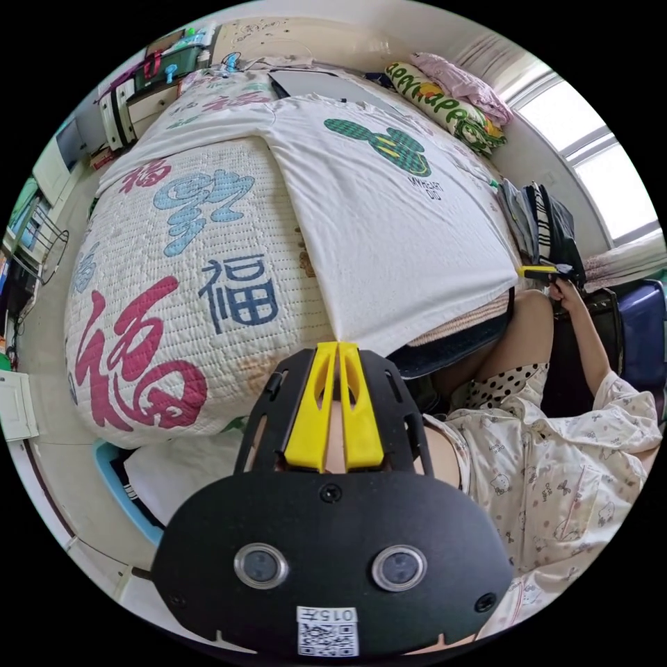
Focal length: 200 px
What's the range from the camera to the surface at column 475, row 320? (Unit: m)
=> 0.345 m
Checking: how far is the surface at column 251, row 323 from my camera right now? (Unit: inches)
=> 8.3 in
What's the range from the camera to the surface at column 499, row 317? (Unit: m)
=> 0.407 m
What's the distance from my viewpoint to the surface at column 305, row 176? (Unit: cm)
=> 26.8 cm
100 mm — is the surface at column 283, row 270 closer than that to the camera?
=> no
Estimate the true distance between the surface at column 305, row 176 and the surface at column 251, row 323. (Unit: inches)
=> 10.8 in
